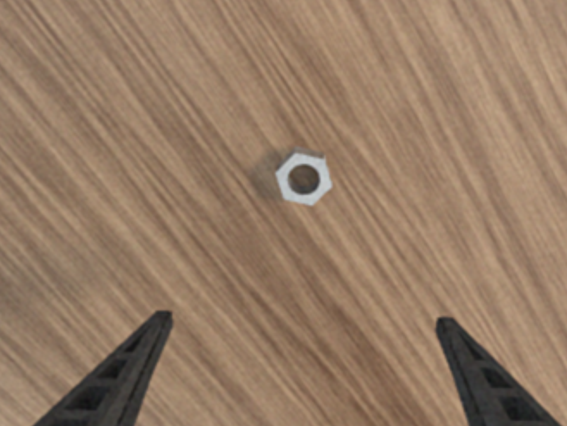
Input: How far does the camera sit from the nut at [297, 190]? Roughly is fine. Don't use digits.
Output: eight inches
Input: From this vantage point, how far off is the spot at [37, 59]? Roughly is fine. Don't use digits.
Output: seven inches
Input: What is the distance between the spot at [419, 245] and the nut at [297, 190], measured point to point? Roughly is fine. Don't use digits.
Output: two inches
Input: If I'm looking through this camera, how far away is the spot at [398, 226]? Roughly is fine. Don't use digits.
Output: eight inches
